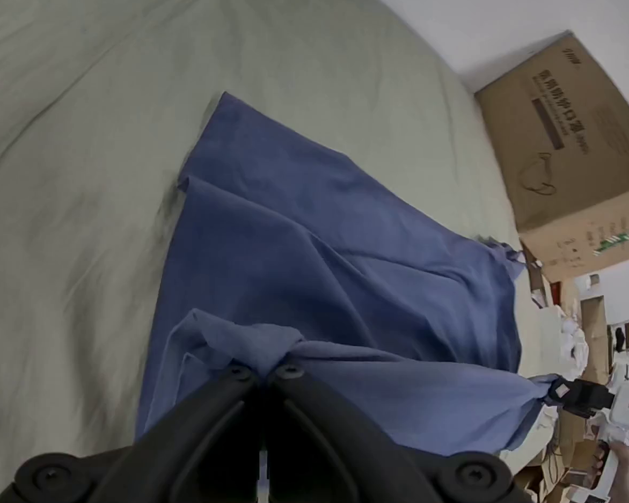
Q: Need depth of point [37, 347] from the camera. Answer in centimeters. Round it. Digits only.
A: 12
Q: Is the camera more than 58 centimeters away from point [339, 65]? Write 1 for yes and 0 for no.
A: 0
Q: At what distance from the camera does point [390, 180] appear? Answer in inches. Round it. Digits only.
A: 14
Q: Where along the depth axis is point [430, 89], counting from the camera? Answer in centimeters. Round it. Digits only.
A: 60
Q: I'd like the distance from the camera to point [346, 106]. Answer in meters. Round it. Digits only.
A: 0.35
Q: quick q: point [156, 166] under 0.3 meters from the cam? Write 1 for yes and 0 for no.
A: 1
